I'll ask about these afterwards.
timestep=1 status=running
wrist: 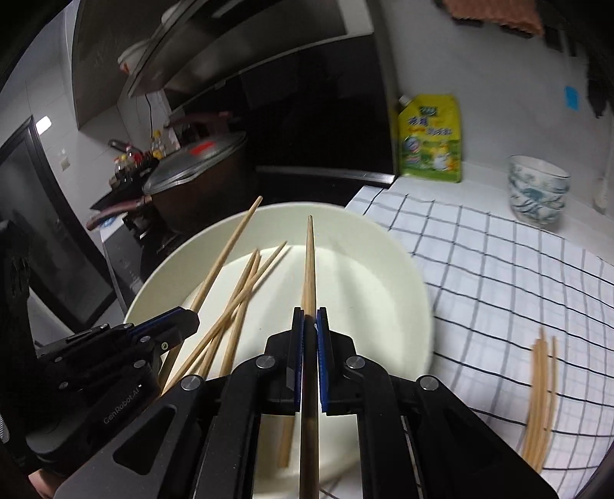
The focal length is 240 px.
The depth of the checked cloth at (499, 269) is 223 millimeters.
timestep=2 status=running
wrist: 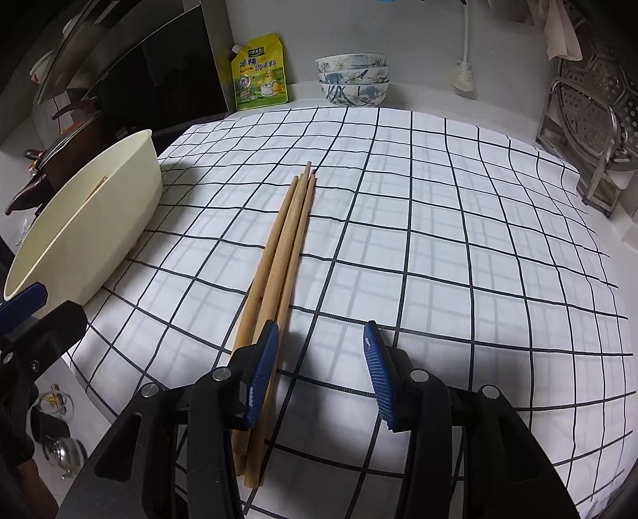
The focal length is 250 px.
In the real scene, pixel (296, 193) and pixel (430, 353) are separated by 163 millimeters, point to point.
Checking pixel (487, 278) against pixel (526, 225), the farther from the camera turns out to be pixel (526, 225).
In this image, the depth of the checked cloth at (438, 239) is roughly 164 millimeters.
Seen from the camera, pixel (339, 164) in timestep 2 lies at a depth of 234 millimeters.
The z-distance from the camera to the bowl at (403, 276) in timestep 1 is 181 millimeters.
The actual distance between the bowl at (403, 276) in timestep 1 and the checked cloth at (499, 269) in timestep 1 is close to 167 millimeters.
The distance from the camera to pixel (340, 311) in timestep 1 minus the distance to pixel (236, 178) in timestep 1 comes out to -96 millimeters.
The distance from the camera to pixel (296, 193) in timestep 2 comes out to 204 millimeters.
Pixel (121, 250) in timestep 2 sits 172 millimeters from the camera.
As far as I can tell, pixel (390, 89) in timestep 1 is 319 millimeters from the camera.
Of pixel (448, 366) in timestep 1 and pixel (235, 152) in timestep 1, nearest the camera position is pixel (448, 366) in timestep 1.
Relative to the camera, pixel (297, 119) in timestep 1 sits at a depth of 457 millimeters.
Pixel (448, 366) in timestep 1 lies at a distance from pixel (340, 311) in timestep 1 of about 119 millimeters.
